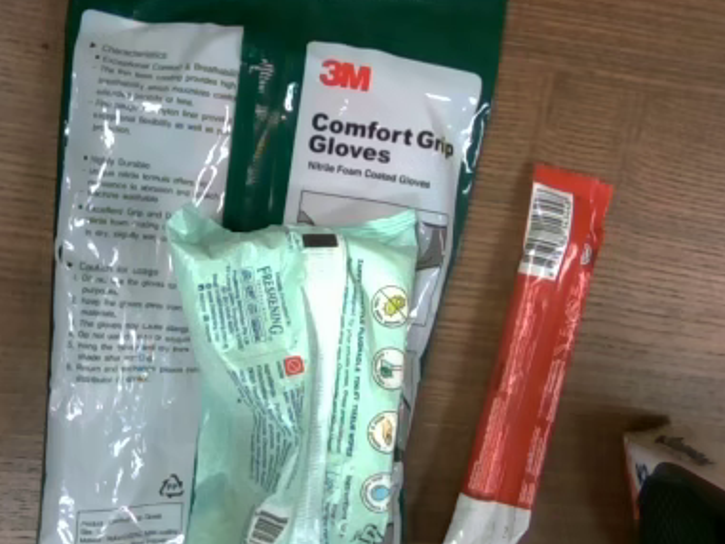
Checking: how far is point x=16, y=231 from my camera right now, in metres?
approximately 0.199 m
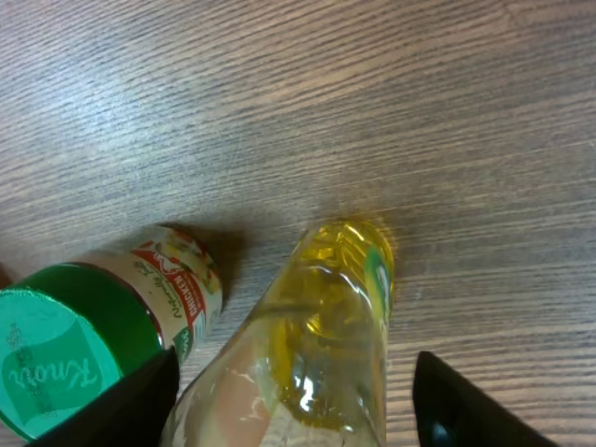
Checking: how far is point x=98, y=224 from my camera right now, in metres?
approximately 0.217 m
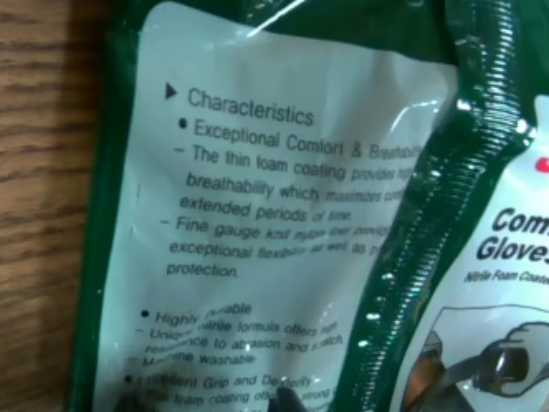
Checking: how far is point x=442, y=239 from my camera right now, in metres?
approximately 0.116 m
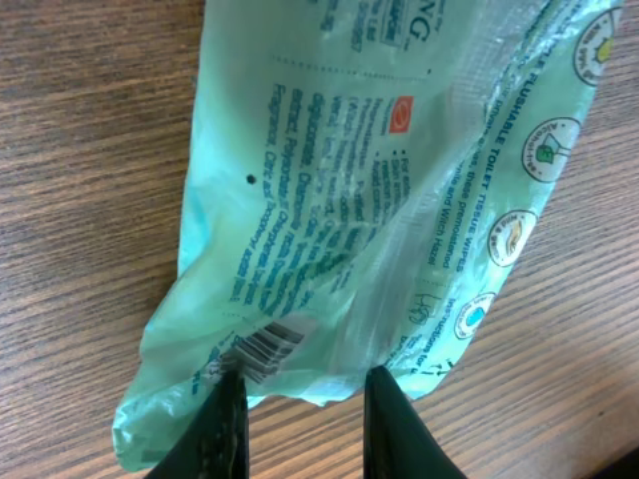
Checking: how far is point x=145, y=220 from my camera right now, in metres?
approximately 0.083 m
